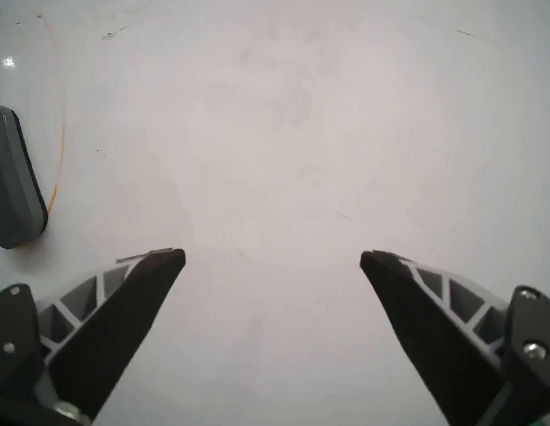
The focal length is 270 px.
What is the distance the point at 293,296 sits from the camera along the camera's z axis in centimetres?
22.0

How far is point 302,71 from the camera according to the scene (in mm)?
191

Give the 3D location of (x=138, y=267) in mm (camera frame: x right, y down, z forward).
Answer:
(-44, 18, 86)

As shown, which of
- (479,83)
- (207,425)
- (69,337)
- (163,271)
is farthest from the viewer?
(207,425)

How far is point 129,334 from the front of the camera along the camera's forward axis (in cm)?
7.9

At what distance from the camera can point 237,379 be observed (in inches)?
9.15

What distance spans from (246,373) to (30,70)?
32.8cm

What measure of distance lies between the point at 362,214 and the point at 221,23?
183 mm

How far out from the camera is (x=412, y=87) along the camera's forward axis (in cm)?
19.2

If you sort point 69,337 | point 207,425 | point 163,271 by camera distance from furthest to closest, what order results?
1. point 207,425
2. point 163,271
3. point 69,337

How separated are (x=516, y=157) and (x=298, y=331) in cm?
23.4

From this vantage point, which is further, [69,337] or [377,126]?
[377,126]

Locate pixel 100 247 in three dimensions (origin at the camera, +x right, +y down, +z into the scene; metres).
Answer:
(-0.145, 0.031, 0.215)

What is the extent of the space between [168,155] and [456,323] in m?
0.202

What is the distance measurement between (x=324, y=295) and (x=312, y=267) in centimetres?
2.6

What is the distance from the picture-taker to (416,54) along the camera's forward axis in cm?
18.8

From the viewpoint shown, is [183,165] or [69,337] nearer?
[69,337]

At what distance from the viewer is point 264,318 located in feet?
0.731

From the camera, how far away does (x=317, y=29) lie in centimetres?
18.6

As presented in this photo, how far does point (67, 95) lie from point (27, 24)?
9.5cm

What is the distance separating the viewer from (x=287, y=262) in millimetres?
215

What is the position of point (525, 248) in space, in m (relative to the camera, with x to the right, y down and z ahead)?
(0.222, 0.036, 0.212)

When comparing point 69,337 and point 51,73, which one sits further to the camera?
point 51,73
